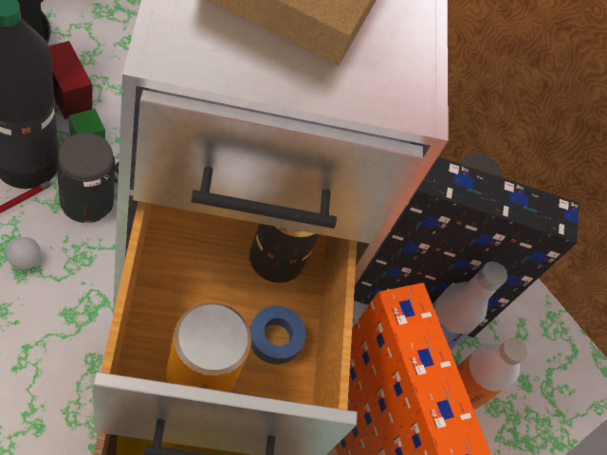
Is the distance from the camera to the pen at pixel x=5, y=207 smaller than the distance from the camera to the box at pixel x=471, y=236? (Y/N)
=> N
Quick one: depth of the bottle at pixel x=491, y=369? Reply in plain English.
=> The camera is 99.2 centimetres from the bottle at pixel x=491, y=369.
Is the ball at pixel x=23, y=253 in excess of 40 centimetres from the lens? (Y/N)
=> Y
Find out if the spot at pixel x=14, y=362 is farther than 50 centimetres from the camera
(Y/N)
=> Y
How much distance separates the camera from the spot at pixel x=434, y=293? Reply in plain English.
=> Roughly 108.0 centimetres from the viewpoint.
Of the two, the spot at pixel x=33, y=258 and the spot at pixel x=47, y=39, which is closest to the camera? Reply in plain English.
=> That would be the spot at pixel x=33, y=258.
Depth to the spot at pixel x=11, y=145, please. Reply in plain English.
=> Its depth is about 103.1 centimetres.
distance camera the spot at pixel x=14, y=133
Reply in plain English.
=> Around 100.8 centimetres.
